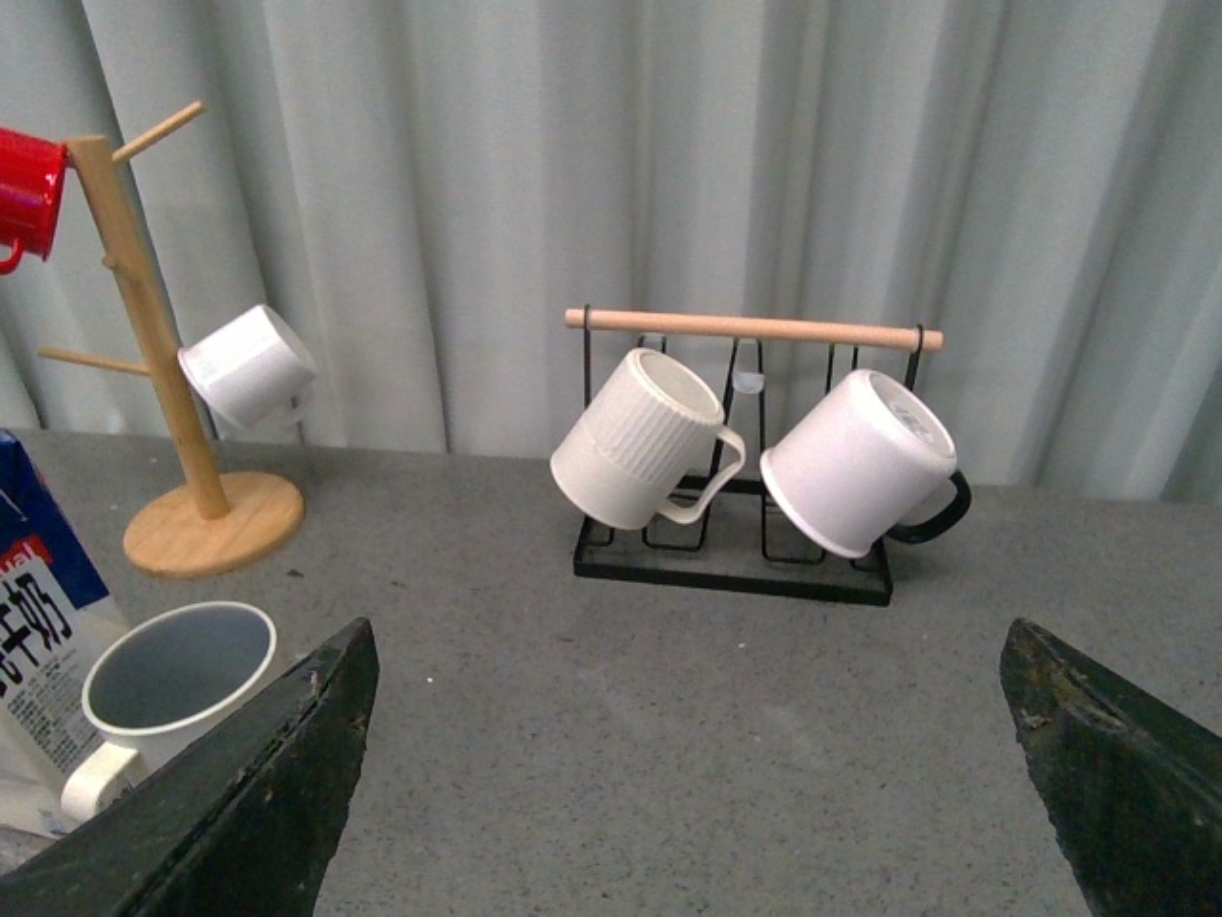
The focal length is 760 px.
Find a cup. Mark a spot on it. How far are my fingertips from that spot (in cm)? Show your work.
Where the fingertips would meet: at (671, 638), depth ≈ 10.0 cm
Cup: at (655, 421), depth ≈ 46.3 cm
Ahead = object depth − fingertip depth = 46.3 − 10.0 = 36.3 cm
Right of the fingertips ≈ 1.9 cm
Down from the fingertips ≈ -5.1 cm
Distance = √(ahead² + right² + down²) = √(36.3² + 1.9² + (-5.1)²) = 36.7 cm
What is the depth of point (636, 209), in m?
0.603
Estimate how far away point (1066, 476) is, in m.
0.679
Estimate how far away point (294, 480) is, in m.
0.661
